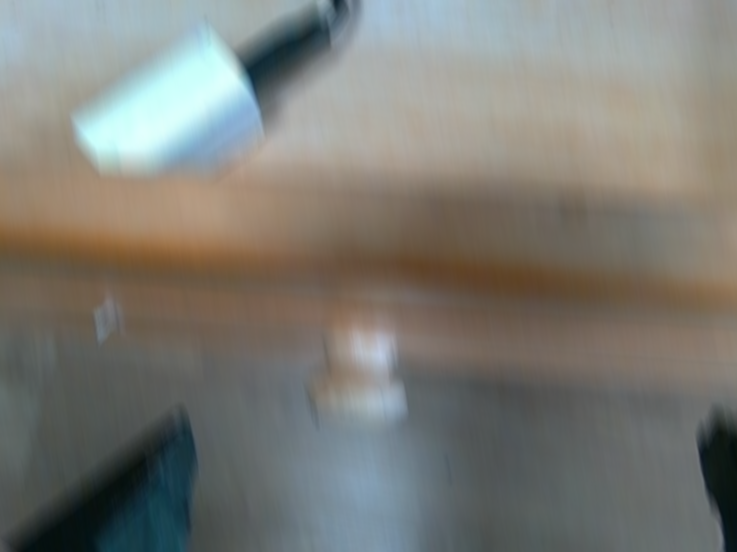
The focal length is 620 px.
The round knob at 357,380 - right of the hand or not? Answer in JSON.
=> {"result": false}
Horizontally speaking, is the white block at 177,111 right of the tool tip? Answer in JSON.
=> {"result": false}
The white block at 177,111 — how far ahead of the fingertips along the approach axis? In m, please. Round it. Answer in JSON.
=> {"result_m": 0.09}
